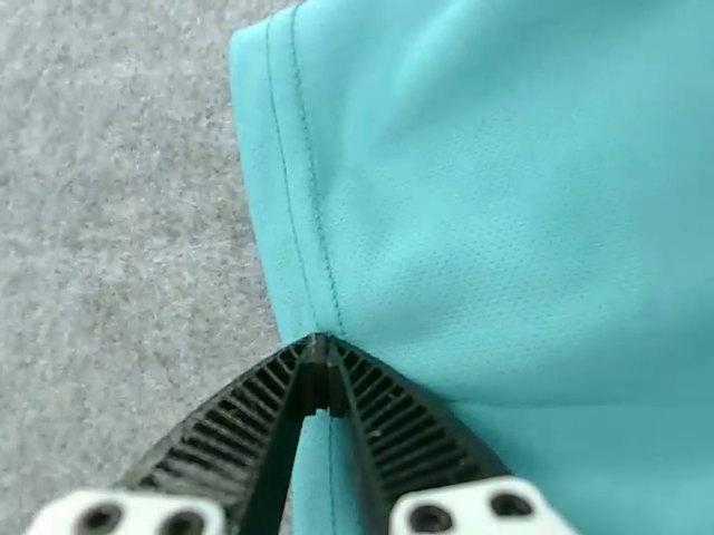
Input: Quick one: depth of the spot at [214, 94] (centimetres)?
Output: 14.4 cm.
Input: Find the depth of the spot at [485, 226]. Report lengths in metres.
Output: 0.108 m.
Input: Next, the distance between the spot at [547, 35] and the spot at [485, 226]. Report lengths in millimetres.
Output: 41 mm.
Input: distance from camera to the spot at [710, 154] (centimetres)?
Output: 9.4 cm.
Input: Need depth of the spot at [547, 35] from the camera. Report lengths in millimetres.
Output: 105 mm.
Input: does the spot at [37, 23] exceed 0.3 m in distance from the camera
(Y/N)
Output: N.
